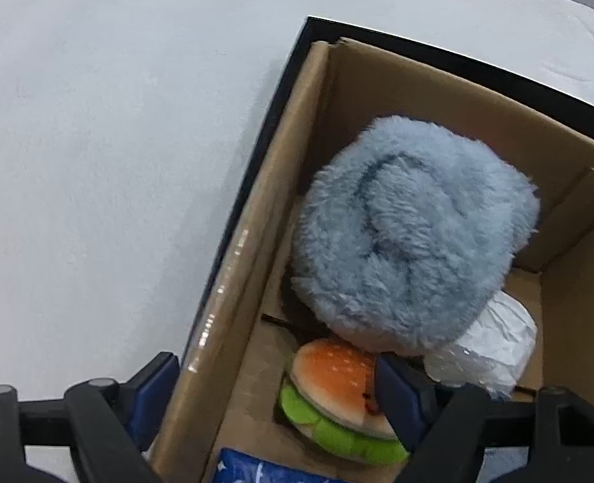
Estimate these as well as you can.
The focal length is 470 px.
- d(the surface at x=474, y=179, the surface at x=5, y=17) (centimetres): 37
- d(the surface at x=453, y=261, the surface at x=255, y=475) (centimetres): 9
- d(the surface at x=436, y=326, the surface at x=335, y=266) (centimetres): 4
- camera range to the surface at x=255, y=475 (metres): 0.14
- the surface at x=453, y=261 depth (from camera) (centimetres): 13
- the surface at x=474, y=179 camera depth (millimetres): 142
